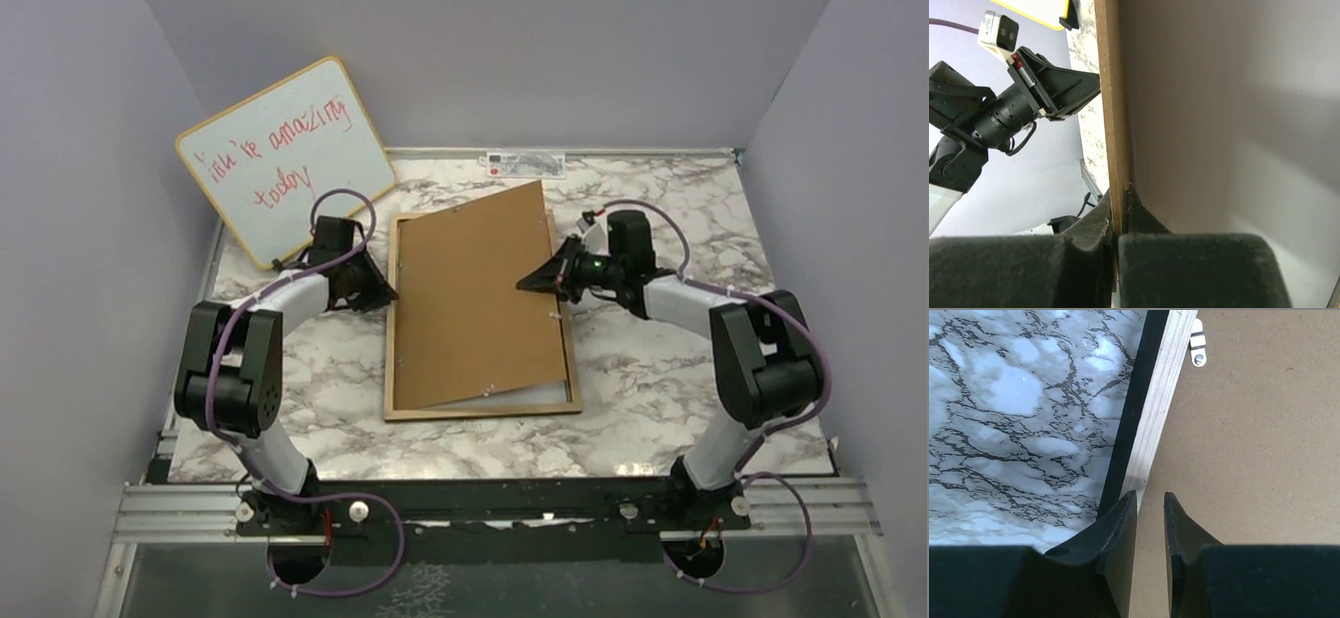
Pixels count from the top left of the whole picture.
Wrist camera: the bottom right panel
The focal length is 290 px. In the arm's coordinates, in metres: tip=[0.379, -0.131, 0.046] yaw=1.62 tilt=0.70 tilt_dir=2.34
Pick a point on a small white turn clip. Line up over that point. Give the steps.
Small white turn clip: pixel (1197, 344)
Going straight down, the gripper lands at: (1140, 488)
Error right in the image: about 0.041 m
Error up in the image: about 0.073 m
Image right, in the arm's axes = (cos(yaw), sin(yaw)) = (cos(1.62), sin(1.62)) = (-0.049, 0.999)
Image up, in the arm's axes = (-sin(yaw), cos(yaw)) = (-0.999, -0.049)
Move = error right * image right + error up * image up = 0.041 * (-0.049, 0.999) + 0.073 * (-0.999, -0.049) = (-0.075, 0.037) m
New position = tip + move = (0.379, -0.131) + (-0.075, 0.037) = (0.304, -0.094) m
Distance to move = sqrt((-0.075)^2 + 0.037^2) = 0.084 m
Lined up to begin with (within 0.02 m)? 0.084 >= 0.02, so no
